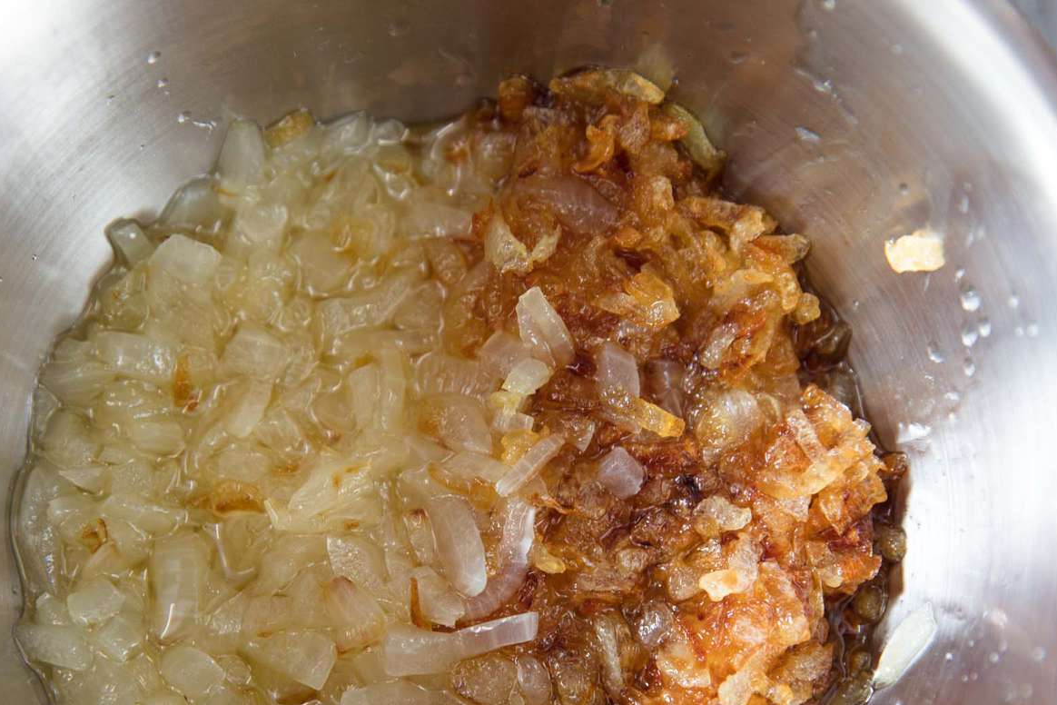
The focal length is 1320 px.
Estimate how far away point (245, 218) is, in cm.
17.8
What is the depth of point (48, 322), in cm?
17.4
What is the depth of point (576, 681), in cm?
16.6
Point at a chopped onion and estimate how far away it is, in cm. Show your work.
Position in the image: (453, 643)
Opposite edges: (383, 659), (538, 624)
Span in pixels = sqrt((538 - 383)^2 + (659 - 624)^2) = 159 px
True span: about 2.0 cm
Depth = focal length * true span / span in pixels = 1320 * 2.0 / 159 = 16.6 cm
